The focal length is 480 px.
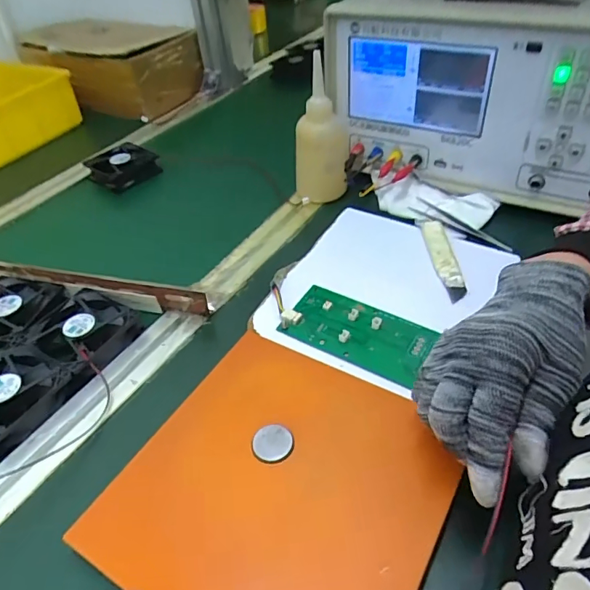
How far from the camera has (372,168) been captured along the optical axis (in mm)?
591

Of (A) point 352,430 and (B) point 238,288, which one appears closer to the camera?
(A) point 352,430

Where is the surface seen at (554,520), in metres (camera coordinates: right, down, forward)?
(0.122, 0.106, 0.227)

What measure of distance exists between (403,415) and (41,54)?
2.901 ft

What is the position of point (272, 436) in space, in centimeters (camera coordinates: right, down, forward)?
(-1.6, 10.0, 34.4)

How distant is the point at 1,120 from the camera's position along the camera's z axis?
0.725m

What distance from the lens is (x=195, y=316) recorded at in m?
0.465

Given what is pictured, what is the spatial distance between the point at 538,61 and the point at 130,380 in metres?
0.470

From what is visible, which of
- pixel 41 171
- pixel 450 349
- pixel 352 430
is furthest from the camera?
pixel 41 171

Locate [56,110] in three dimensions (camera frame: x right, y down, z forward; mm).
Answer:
(-393, -304, 797)

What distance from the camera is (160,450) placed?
338 mm

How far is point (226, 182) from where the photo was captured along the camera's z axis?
858 mm

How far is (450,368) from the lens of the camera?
0.925 ft

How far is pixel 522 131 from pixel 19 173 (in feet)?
2.453

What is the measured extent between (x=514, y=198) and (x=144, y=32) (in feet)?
2.351

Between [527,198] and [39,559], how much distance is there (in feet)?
1.815

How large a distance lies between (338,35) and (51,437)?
470mm

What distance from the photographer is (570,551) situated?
0.688 feet

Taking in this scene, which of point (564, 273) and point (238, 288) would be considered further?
point (238, 288)

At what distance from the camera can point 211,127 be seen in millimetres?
855

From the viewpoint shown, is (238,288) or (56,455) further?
(238,288)

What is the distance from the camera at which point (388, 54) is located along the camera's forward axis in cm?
51.7

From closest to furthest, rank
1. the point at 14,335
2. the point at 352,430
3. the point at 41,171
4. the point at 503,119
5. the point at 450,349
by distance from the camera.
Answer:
the point at 450,349 → the point at 352,430 → the point at 14,335 → the point at 503,119 → the point at 41,171
